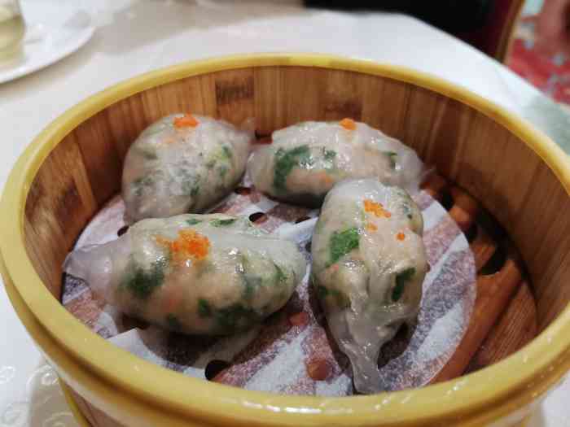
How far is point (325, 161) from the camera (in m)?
0.152
